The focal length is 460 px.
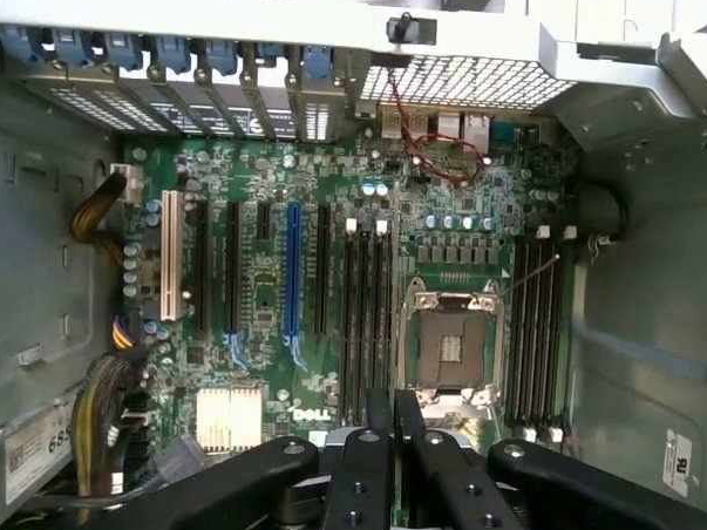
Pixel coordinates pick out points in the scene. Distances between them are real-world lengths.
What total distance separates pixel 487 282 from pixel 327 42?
0.220 m

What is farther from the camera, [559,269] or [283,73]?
[559,269]

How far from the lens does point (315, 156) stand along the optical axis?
32.6 cm

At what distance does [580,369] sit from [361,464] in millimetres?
299

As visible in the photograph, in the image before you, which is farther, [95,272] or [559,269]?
[559,269]

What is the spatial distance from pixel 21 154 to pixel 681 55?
30.0cm

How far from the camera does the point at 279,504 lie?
94mm

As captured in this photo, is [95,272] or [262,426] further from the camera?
[262,426]

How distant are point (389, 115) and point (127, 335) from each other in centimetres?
22.2

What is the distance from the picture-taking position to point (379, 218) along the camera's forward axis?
12.83 inches

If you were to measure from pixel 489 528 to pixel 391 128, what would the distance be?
0.276 m

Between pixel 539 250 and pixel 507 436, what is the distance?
14.2 centimetres

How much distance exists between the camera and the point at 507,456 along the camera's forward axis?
0.324 ft

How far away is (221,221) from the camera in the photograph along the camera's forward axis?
321mm

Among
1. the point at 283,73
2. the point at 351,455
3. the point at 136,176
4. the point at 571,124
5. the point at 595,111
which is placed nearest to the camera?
the point at 351,455

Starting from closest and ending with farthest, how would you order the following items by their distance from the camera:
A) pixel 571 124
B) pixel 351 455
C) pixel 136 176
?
pixel 351 455
pixel 571 124
pixel 136 176

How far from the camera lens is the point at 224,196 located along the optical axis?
0.321m

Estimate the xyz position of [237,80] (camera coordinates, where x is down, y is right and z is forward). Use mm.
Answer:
(-86, -54, 215)

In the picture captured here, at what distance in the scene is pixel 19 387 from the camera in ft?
0.729

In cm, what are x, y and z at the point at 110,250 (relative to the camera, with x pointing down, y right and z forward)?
(-1.0, -16.2, 30.7)

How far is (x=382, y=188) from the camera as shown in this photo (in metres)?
0.320

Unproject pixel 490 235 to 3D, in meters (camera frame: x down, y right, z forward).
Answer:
(-0.022, 0.100, 0.337)

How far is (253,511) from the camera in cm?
9.1
